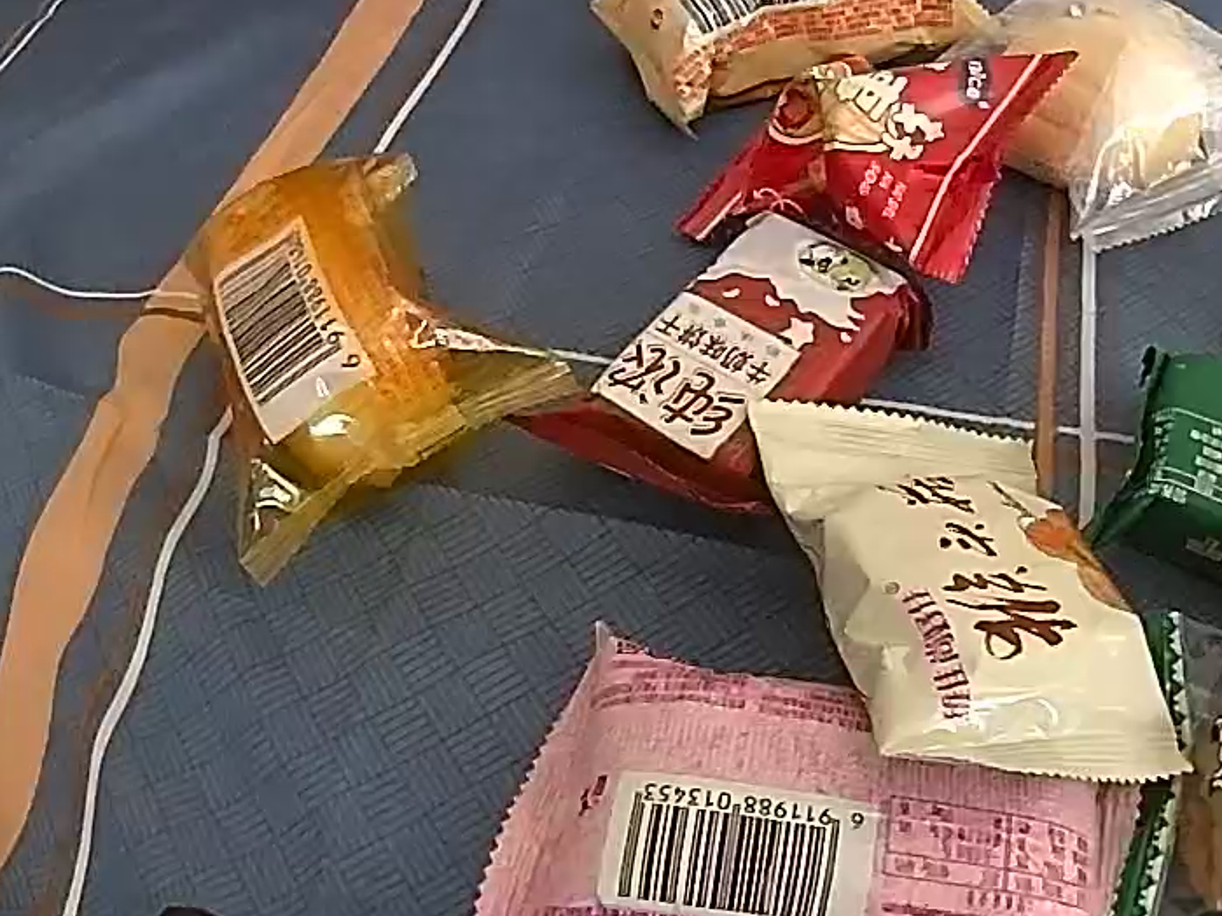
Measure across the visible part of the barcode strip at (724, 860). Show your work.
Physical size ≈ 3.2 cm
Endpoints: (624, 845), (835, 878)
Size in pixels = √((835 - 624)² + (878 - 845)²) = 214 px
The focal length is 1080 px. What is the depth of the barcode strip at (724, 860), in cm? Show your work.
Depth = focal length × physical size / size in pixels = 1080 × 3.2 / 214 = 16.1 cm
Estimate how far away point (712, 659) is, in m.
0.204
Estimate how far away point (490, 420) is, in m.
0.211
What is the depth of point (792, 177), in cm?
22.9
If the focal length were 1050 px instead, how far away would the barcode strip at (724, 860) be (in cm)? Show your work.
Depth = focal length × physical size / size in pixels = 1050 × 3.2 / 214 = 15.7 cm
